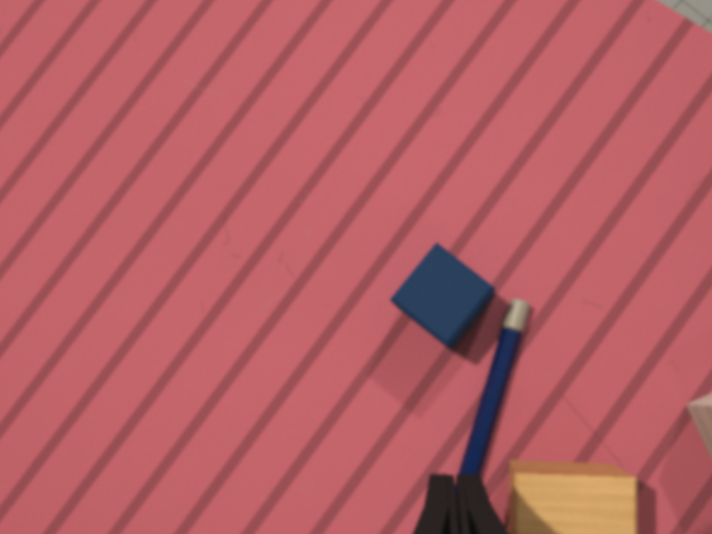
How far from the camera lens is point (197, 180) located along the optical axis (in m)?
0.307

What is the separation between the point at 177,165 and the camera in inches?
12.23

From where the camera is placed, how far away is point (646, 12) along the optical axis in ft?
0.908

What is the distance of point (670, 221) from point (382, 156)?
0.138m

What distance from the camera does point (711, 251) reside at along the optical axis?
0.811 ft

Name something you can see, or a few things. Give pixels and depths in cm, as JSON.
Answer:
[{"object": "cube", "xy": [444, 295], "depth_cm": 23.8}, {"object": "pencil", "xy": [492, 397], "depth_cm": 24.6}]

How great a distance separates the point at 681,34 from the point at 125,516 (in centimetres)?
34.6

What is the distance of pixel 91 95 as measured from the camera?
32.8 cm

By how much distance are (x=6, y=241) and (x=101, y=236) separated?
0.162 ft

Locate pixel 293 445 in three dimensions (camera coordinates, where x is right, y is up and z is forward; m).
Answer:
(-0.028, -0.083, 0.269)

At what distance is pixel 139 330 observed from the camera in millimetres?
297

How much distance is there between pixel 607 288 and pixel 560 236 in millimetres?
32

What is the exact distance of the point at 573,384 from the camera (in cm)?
24.8

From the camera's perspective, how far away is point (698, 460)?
23.0cm

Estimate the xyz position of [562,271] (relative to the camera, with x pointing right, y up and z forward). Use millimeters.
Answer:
(96, -2, 260)
